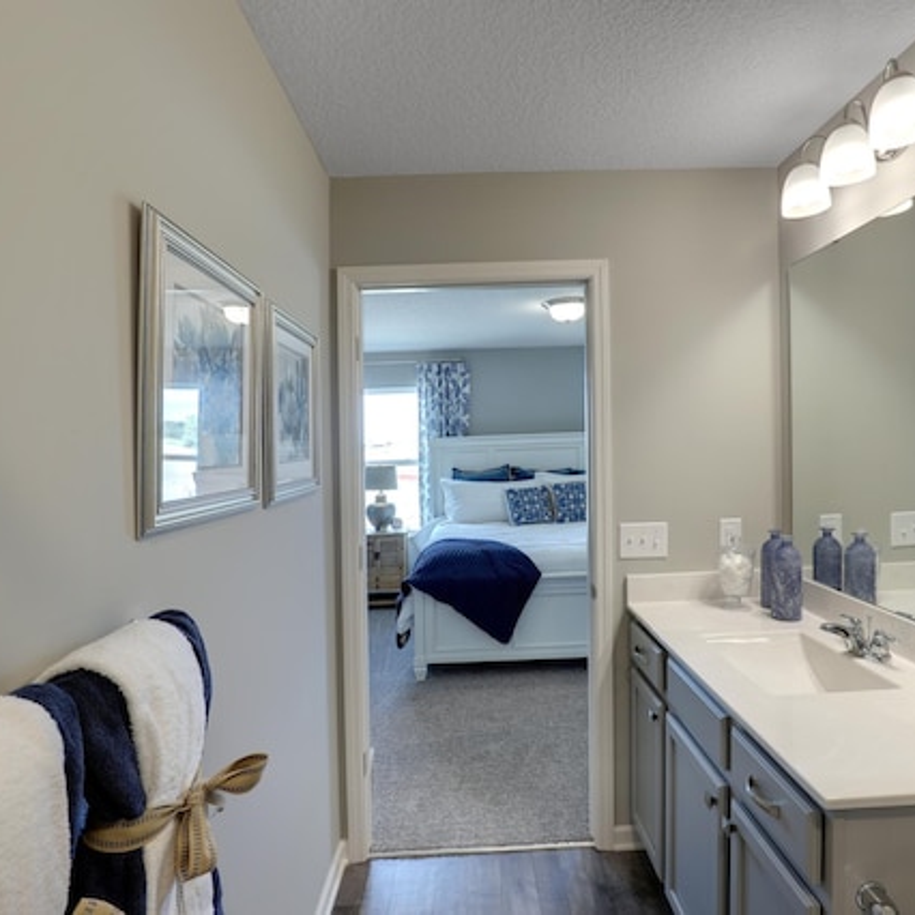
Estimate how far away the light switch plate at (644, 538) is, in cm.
217.4
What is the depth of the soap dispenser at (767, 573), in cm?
202.5
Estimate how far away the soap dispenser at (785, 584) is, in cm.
194.5
